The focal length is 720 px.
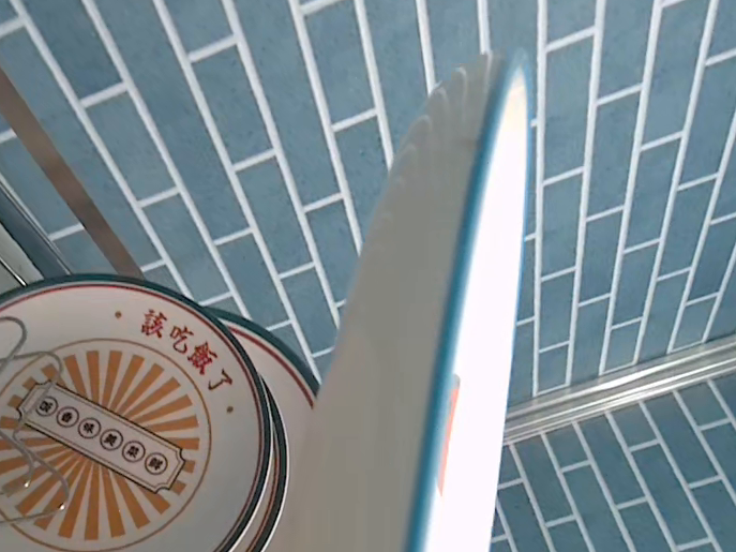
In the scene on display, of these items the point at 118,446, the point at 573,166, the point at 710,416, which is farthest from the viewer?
the point at 710,416

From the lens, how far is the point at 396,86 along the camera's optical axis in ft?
1.913

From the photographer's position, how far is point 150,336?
0.377 metres

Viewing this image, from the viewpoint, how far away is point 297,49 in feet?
1.774

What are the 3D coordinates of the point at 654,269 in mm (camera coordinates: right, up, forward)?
(293, -4, 822)

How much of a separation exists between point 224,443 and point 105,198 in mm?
300

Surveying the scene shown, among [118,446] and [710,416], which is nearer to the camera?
[118,446]

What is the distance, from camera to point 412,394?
6.6 cm

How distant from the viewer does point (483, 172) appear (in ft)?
0.257

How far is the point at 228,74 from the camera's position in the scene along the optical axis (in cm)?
53.7

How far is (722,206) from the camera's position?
774 millimetres

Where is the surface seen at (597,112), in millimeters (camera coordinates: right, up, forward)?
(179, 115, 653)

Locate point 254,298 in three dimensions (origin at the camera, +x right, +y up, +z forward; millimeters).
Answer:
(-115, -25, 698)

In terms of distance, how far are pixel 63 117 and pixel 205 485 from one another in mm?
307

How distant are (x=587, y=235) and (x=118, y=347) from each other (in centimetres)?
51.8

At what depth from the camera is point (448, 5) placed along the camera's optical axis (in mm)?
551

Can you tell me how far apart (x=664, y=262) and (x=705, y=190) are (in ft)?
0.291

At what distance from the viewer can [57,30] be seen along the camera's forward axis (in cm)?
48.3

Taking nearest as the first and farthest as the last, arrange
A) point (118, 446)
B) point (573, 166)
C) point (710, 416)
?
1. point (118, 446)
2. point (573, 166)
3. point (710, 416)

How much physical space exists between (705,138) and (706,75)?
68 mm

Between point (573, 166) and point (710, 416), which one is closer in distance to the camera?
point (573, 166)

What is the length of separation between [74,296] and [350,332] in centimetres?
33.8
